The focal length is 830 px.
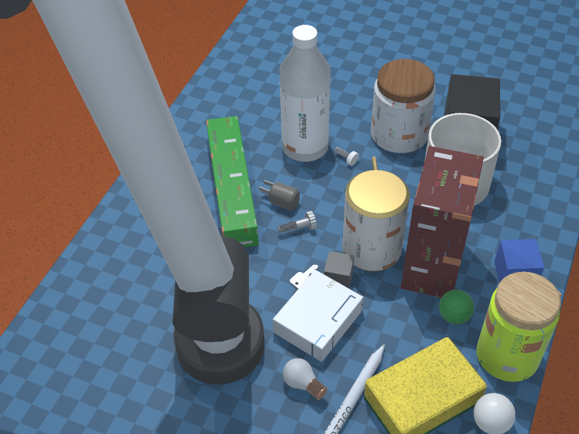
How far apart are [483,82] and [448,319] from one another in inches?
13.74

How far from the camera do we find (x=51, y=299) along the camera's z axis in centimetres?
100.3

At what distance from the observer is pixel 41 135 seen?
2.093 metres

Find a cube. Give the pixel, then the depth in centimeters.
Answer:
(518, 257), 97.7 centimeters

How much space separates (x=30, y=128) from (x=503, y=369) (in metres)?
1.550

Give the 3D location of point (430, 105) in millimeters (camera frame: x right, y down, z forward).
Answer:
(185, -146, 1094)

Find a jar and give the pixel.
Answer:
[402, 105]

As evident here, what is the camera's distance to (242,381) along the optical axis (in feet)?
3.044

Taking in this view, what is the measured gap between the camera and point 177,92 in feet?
7.172

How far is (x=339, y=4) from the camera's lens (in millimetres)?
1364

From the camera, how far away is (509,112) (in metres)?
1.196

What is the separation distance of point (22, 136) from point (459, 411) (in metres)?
1.532

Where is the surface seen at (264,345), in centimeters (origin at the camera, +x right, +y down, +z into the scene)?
(-2.9, 14.7, 95.2)

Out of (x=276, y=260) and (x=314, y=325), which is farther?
(x=276, y=260)

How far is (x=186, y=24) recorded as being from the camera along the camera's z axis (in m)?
2.371

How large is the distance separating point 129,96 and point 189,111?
1.925ft

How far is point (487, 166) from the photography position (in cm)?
103.1

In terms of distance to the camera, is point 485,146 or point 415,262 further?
point 485,146
